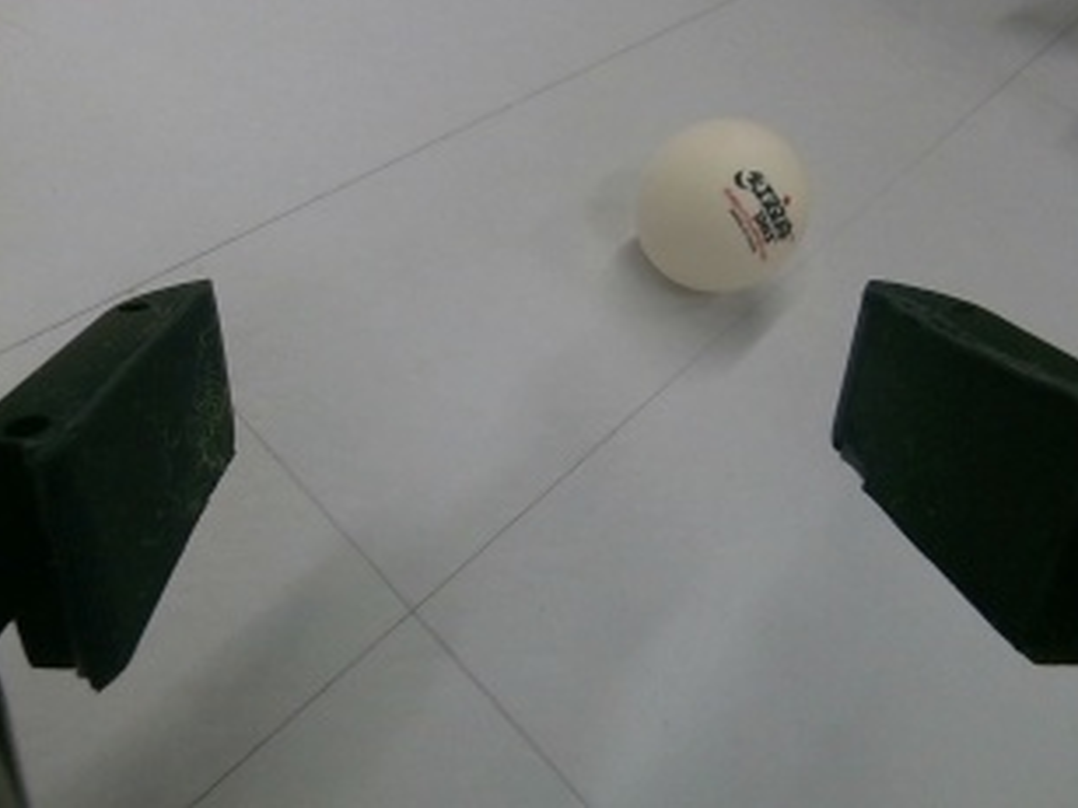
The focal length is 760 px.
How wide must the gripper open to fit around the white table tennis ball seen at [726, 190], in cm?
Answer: That'd be about 3.6 cm.
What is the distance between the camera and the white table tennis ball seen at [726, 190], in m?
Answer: Maybe 0.161 m.
